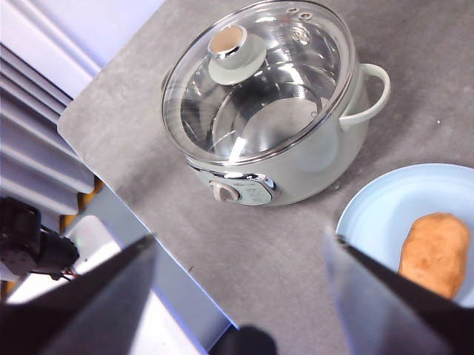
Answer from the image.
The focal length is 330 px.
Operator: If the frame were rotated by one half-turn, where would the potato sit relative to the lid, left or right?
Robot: Left
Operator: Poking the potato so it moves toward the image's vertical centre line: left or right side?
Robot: Right
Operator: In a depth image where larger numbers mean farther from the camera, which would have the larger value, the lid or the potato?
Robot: The lid
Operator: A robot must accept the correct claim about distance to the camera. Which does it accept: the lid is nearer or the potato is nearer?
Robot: The potato is nearer
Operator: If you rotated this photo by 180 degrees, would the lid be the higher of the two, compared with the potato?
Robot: No
